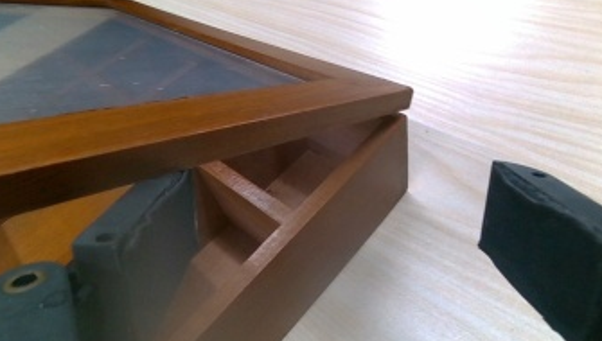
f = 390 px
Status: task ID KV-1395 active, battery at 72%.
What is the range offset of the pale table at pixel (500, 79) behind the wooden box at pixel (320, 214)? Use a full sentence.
The distance from the camera to the pale table at pixel (500, 79) exceeds that to the wooden box at pixel (320, 214) by 96 millimetres.
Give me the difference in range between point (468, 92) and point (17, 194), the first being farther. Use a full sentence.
The camera's distance to point (468, 92) is greater than its distance to point (17, 194) by 176 millimetres.
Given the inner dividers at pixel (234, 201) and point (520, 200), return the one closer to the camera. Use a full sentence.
Between point (520, 200) and the inner dividers at pixel (234, 201), the nearer to the camera turns out to be point (520, 200).
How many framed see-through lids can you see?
There is one framed see-through lid.
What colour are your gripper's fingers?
They are a dark grey, close to black.
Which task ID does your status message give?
KV-1395
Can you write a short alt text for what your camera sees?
Dark gripper fingers at a partly open, compartmented container with a framed clear lid, resting on a light wood-grain surface.
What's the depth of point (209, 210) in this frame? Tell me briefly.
Point (209, 210) sits 197 millimetres from the camera.
